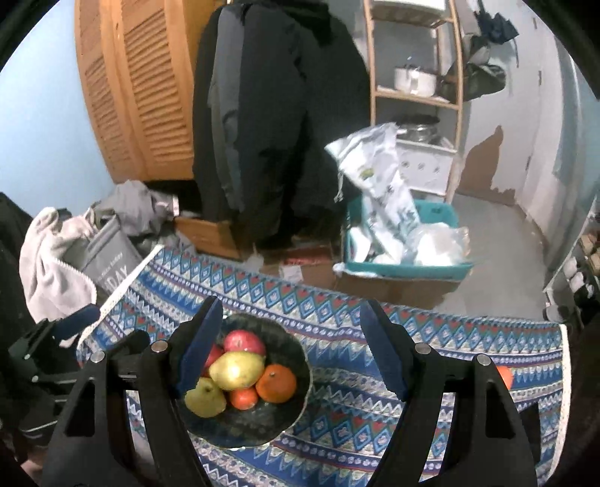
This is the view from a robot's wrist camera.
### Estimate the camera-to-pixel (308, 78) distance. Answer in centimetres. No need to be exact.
46 cm.

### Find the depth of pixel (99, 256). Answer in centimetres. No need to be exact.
50 cm.

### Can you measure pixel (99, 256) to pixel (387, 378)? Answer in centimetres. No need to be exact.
73 cm.

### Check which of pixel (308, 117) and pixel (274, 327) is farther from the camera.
Pixel (308, 117).

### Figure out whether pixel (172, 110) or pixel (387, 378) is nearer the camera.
Pixel (387, 378).

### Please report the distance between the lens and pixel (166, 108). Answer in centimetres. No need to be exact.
60 cm.

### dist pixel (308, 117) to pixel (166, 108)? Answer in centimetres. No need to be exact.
49 cm.

